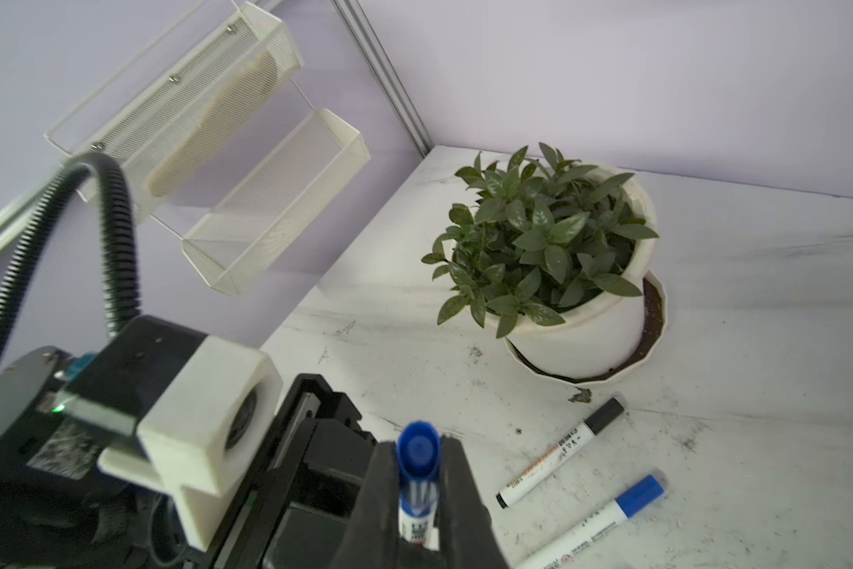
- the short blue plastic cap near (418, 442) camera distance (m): 0.088
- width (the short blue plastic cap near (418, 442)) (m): 0.011
